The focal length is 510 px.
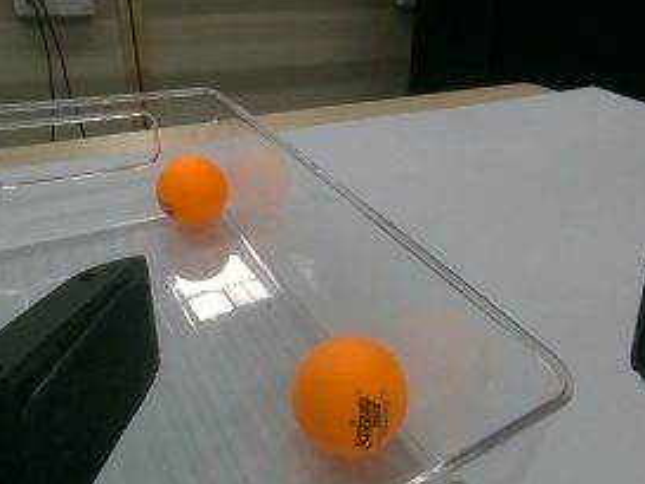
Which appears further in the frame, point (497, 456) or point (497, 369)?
point (497, 369)

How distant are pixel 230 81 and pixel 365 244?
1.517 m

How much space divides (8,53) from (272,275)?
4.306ft

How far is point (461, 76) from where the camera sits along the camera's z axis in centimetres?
151.8

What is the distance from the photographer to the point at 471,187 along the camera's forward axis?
0.390 meters

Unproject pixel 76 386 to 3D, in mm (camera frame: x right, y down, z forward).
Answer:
(-32, 19, 69)

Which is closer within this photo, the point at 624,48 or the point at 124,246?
the point at 124,246

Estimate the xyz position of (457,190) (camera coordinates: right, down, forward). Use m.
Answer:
(0.102, -0.039, 0.383)

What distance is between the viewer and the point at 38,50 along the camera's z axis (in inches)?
50.82

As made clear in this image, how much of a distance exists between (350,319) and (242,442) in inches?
2.52

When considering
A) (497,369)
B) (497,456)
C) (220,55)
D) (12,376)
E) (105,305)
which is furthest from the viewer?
(220,55)

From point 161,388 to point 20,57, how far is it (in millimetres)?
1359

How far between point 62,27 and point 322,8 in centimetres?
76.0

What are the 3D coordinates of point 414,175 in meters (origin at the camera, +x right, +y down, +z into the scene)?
(0.073, -0.052, 0.399)

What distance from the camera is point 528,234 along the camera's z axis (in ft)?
1.091

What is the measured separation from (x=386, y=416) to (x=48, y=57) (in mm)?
1442

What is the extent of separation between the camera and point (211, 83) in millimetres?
1563

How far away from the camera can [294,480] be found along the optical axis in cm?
17.9

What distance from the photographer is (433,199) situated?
0.368 m

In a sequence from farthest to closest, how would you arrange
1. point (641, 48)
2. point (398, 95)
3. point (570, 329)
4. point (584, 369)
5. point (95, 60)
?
point (398, 95) > point (95, 60) > point (641, 48) > point (570, 329) > point (584, 369)

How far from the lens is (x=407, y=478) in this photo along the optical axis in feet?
0.588

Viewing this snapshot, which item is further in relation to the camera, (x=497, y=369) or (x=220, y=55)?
(x=220, y=55)

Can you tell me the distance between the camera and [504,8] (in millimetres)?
1398
